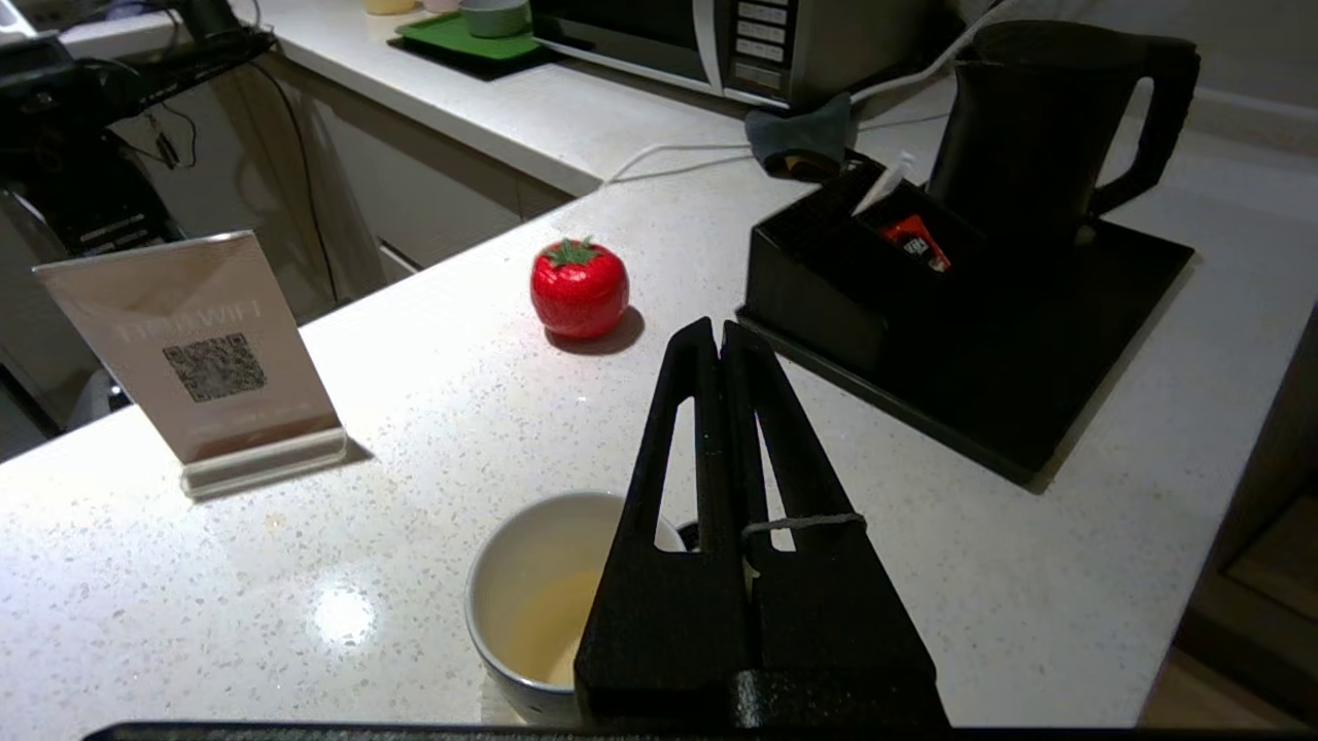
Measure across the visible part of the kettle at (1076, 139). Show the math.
Actual size ≈ 17.8 cm
Endpoints: (952, 112), (1168, 160)
Apparent size = √((1168 - 952)² + (160 - 112)²) = 221 px
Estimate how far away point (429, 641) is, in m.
0.351
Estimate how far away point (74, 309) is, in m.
0.351
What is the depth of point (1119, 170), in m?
0.731
